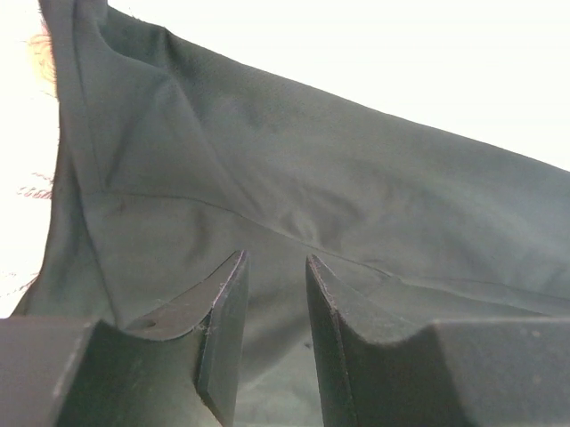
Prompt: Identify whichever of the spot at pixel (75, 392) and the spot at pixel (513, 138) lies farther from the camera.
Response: The spot at pixel (513, 138) is farther.

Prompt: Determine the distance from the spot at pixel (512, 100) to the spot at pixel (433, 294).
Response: Close to 5.3 inches.

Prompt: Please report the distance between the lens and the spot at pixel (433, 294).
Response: Somewhere near 9.7 inches.

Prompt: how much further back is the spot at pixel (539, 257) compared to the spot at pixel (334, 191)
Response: 2.2 inches.

